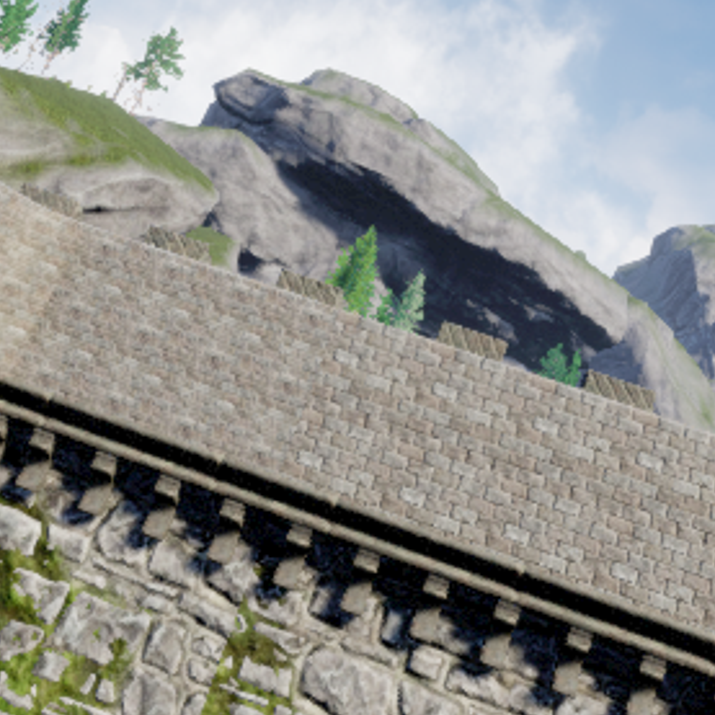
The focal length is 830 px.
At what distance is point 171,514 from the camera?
41.9ft

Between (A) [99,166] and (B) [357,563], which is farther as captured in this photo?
(A) [99,166]

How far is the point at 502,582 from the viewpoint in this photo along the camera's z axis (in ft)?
39.4

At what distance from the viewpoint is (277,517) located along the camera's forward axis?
1275 centimetres

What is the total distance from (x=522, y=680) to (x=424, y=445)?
333cm

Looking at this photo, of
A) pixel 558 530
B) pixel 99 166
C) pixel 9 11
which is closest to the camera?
pixel 558 530

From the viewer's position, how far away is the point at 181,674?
12.6 meters

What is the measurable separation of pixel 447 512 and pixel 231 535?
3.11 m

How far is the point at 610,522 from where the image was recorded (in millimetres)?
11834

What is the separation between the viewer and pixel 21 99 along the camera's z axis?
52.1 meters

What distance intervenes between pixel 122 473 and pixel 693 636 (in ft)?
26.9

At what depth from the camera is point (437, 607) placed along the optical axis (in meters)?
12.3

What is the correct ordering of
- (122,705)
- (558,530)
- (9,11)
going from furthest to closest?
(9,11) > (122,705) > (558,530)

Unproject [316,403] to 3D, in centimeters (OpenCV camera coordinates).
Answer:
(-56, 55, 1238)

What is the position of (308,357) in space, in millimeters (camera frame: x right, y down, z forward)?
(-688, -103, 12472)

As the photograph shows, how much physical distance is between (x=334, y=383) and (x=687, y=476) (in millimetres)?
5131

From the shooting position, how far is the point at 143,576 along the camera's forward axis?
12.8 meters

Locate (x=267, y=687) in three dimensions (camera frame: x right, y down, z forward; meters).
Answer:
(-1.16, 4.27, 12.50)

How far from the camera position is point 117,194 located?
172 ft

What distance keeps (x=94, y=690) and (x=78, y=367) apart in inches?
170

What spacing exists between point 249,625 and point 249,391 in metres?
3.16

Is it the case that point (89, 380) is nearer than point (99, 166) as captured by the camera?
Yes

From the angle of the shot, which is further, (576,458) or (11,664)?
(11,664)
